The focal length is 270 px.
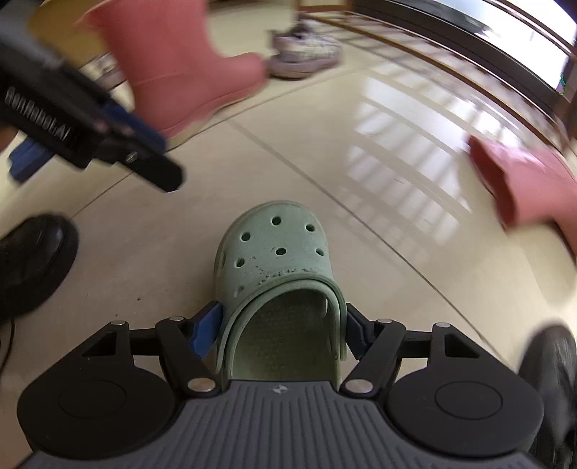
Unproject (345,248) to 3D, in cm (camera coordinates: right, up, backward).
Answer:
(5.7, -0.6, -23.3)

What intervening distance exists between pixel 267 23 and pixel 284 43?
43.4 cm

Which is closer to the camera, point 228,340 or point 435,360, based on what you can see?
point 435,360

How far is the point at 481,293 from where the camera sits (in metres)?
0.21

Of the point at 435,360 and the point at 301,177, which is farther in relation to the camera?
the point at 301,177

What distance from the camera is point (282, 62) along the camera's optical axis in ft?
1.18

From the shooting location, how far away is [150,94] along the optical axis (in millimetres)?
227

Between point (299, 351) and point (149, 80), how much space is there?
0.28 m

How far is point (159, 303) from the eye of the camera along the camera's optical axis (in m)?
0.21

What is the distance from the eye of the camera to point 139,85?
0.697 feet

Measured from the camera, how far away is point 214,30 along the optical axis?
588 millimetres

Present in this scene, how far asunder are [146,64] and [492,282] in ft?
1.36

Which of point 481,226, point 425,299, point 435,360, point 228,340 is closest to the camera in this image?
point 435,360

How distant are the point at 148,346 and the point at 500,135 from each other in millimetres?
571

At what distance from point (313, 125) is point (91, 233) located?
0.30 metres

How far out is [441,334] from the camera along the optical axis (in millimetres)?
75

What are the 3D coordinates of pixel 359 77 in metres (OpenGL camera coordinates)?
(0.139, 0.294, -0.399)

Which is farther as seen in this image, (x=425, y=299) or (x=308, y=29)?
(x=308, y=29)

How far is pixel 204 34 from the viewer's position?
0.24 meters

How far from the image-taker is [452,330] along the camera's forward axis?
7.5 centimetres

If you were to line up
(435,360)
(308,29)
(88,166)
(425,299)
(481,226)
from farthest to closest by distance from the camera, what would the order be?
(308,29)
(88,166)
(481,226)
(425,299)
(435,360)

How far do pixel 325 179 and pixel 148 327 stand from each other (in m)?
0.22

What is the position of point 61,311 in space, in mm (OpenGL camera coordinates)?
(-226, -72, -199)
